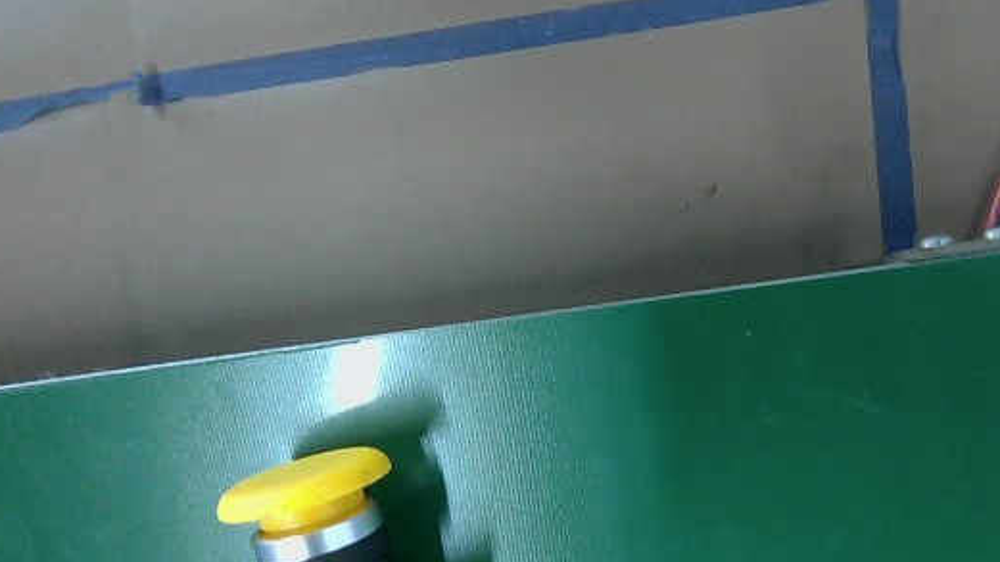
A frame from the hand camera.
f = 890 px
The estimated length of the yellow-capped button is 1.6 inches.
The yellow-capped button is at a depth of 8.1 inches.
